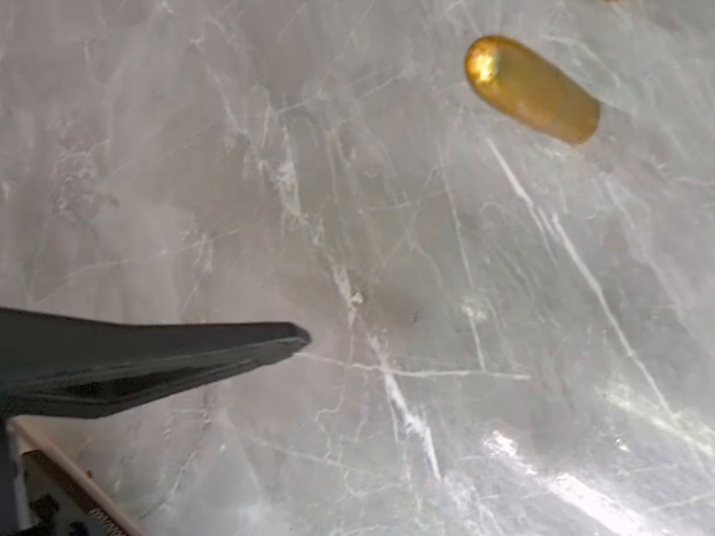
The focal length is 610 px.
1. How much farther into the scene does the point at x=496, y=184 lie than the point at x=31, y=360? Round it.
The point at x=496, y=184 is farther from the camera than the point at x=31, y=360 by 0.10 metres.
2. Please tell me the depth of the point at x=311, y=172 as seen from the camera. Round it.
The range from the camera to the point at x=311, y=172 is 0.31 metres.
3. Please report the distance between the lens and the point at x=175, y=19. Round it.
The camera is separated from the point at x=175, y=19 by 0.38 metres.
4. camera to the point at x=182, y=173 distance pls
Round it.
The picture puts the point at x=182, y=173 at a depth of 0.38 metres.
